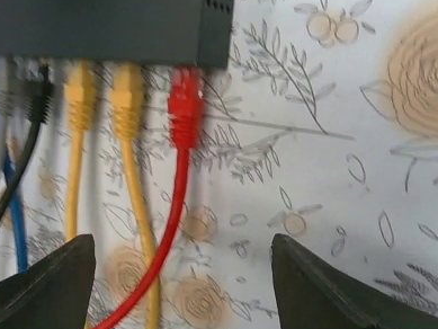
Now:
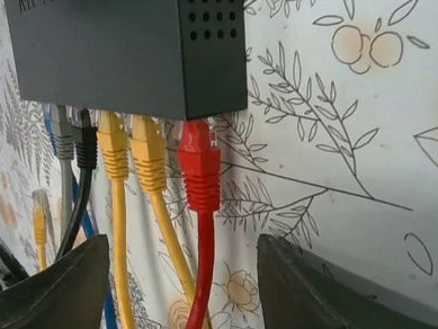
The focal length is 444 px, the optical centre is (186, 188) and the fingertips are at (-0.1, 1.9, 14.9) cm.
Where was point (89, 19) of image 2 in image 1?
out of view
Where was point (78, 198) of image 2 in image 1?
[21, 156]
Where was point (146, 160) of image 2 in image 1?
[127, 108]
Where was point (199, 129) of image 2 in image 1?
[192, 79]
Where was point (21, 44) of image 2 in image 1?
out of view
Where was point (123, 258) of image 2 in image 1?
[74, 217]
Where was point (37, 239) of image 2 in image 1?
out of view
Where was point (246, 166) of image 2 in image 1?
[218, 116]
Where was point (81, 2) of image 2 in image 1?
out of view
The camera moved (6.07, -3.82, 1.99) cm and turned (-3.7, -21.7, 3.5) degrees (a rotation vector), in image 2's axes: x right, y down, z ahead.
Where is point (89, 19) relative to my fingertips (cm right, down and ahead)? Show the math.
Same point in image 1: out of view, so can't triangulate
Depth by eye ≈ 16.2 cm
Right of the camera = (x - centre x) · depth / focal length = (89 - 186) · 16.2 / 444 = -3.5 cm
Down from the camera = (y - centre y) · depth / focal length = (19 - 188) · 16.2 / 444 = -6.2 cm
From the fingertips = (right, down, depth) - fingertips = (-3.5, -6.2, 16.2) - (-0.1, 1.9, 14.9) = (-3.4, -8.1, 1.3) cm
Would the fingertips close on that exact spot? no
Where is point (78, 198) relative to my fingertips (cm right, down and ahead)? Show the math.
Same point in image 1: (21, 156)
Lens distortion: small
With the camera's turn undone = (21, 156) rotated by (3.7, 21.7, -3.5) degrees = (193, 134)
Shift in x = 193 - 78 = 115 px
Pixels from centre = 193 - 186 = 7 px
Depth = (focal length · move right - pixels from centre · move ahead) / shift = (444 · 6.07 - 7 · 1.99) / 115 = (2695.08 - 13.93) / 115 = 2681.15 / 115 = 23.3 cm
Right of the camera = (x - centre x) · depth / focal length = (78 - 186) · 23.3 / 444 = -5.7 cm
Down from the camera = (y - centre y) · depth / focal length = (198 - 188) · 23.3 / 444 = 0.5 cm
From the fingertips = (right, down, depth) - fingertips = (-5.7, 0.5, 23.3) - (-0.1, 1.9, 14.9) = (-5.6, -1.4, 8.4) cm
Would the fingertips close on that exact spot? no
